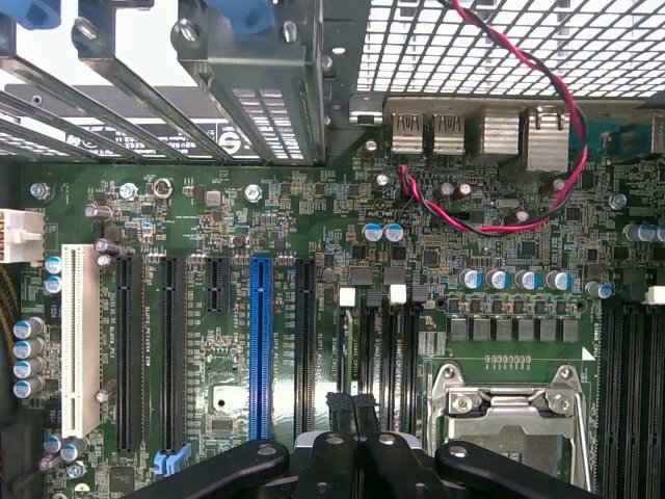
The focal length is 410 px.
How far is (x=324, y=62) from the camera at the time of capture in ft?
0.373

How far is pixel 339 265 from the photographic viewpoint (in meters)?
0.192

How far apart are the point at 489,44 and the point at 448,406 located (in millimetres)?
150

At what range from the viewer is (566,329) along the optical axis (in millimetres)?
188

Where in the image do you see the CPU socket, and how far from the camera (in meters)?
(509, 416), 0.186 meters

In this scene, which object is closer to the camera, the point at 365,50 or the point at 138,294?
the point at 365,50

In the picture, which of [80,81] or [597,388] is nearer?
[80,81]

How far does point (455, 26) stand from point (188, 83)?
69mm

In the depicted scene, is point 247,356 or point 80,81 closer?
point 80,81

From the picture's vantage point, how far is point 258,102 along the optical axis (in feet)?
0.345

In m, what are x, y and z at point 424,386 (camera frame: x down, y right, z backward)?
(0.062, 0.044, -0.192)

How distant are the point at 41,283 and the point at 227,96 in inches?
6.00

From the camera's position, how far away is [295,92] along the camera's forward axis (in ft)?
0.317

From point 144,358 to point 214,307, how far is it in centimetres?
4.3

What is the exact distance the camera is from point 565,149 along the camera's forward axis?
16.1 cm

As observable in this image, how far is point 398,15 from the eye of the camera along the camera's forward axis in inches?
3.93

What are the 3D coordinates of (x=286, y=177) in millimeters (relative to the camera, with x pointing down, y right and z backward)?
(-36, -21, -191)

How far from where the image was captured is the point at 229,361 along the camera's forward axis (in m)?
0.192
